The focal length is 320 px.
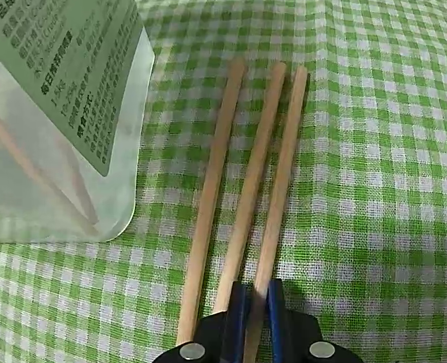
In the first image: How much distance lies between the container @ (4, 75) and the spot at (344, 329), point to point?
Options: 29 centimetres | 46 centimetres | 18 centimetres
18 centimetres
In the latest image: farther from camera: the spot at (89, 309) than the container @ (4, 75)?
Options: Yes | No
Yes
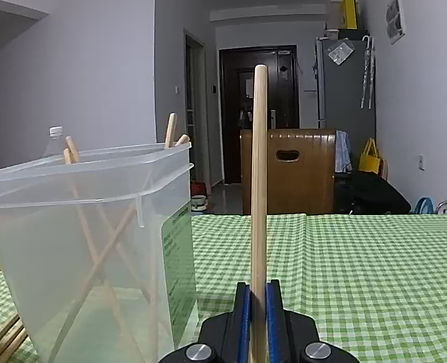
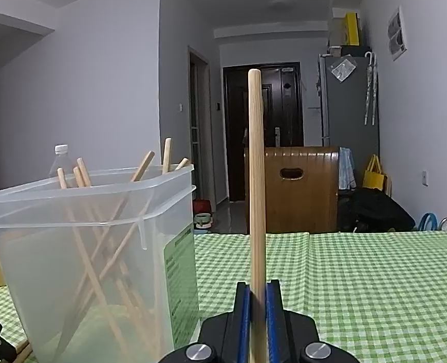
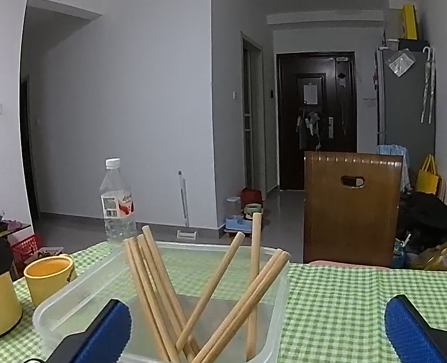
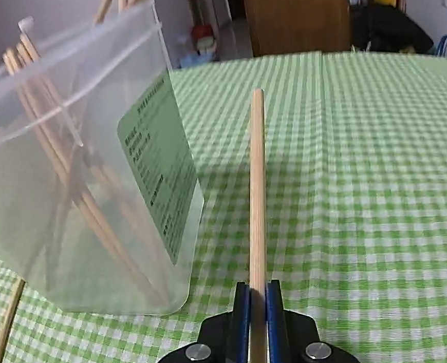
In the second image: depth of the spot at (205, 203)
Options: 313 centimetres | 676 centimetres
313 centimetres
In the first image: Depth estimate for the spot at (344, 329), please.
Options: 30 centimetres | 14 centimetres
14 centimetres
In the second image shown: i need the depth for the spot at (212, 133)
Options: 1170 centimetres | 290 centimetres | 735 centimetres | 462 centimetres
462 centimetres
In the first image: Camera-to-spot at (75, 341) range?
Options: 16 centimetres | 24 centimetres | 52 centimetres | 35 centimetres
16 centimetres
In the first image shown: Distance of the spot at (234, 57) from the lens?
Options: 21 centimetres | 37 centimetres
21 centimetres
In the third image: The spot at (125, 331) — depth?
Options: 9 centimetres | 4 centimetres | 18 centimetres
18 centimetres
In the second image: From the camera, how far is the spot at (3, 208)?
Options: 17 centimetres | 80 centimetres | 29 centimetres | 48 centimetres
17 centimetres
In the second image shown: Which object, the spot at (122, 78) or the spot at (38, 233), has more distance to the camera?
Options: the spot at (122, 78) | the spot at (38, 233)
the spot at (122, 78)
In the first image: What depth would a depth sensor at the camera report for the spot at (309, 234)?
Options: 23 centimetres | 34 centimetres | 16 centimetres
16 centimetres
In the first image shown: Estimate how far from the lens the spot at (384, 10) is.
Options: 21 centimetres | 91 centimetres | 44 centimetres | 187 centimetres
21 centimetres
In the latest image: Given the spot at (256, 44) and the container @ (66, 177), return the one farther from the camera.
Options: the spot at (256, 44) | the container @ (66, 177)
the spot at (256, 44)
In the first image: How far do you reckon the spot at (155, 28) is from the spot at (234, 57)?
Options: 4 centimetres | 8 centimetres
8 centimetres
